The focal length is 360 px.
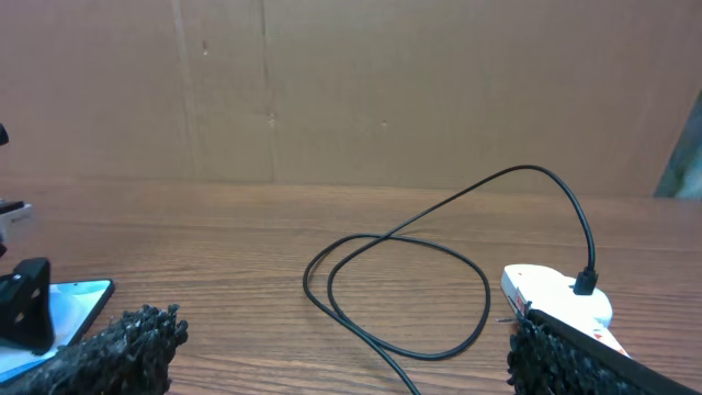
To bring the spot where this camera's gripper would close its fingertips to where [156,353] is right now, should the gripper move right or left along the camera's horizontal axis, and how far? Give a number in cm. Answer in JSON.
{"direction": "left", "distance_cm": 4.7}

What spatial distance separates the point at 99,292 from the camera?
360mm

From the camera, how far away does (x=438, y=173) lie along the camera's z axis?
24.09 inches

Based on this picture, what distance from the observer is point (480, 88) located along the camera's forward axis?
0.550 meters

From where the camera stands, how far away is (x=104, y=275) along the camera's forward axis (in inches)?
15.72

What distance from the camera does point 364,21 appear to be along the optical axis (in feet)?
1.721

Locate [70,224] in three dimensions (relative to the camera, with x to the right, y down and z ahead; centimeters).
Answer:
(-39.6, 4.1, 50.4)

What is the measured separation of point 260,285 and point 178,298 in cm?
8.3

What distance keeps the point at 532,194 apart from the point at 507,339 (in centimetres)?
35.3

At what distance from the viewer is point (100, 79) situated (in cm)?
59.0

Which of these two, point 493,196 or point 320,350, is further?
point 493,196

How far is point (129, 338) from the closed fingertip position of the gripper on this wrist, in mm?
51

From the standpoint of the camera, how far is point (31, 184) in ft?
2.068

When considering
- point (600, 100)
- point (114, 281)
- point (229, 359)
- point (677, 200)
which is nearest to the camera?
point (229, 359)

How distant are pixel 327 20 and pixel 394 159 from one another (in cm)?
24.1

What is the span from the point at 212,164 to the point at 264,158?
9.8 centimetres

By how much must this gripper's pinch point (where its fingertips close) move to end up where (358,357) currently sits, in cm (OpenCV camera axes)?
(0.9, 10.3, 20.8)

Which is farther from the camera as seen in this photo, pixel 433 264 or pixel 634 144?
pixel 634 144

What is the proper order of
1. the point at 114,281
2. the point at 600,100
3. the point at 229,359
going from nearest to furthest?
the point at 229,359 → the point at 114,281 → the point at 600,100

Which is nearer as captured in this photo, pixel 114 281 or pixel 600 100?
pixel 114 281

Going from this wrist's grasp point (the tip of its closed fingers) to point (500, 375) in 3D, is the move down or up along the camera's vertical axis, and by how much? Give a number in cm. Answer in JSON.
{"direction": "down", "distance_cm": 11.1}

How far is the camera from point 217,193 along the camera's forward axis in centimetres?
59.5

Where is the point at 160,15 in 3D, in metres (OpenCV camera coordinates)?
(-0.289, -0.278, 0.545)

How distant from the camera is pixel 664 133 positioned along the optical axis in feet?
1.830

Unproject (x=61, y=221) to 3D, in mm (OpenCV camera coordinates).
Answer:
(-417, 37, 514)

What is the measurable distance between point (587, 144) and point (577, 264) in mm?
252

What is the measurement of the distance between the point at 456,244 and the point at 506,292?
11.0 centimetres
